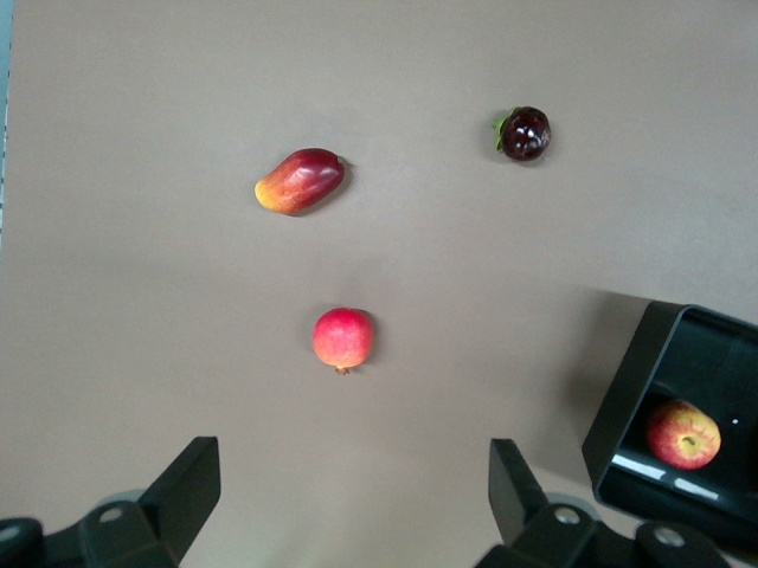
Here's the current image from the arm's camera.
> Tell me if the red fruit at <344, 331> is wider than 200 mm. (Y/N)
N
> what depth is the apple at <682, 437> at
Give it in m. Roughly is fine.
0.52 m
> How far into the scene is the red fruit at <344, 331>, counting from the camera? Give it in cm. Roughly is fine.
58 cm
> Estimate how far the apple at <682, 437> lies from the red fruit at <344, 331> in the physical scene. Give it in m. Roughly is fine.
0.41 m
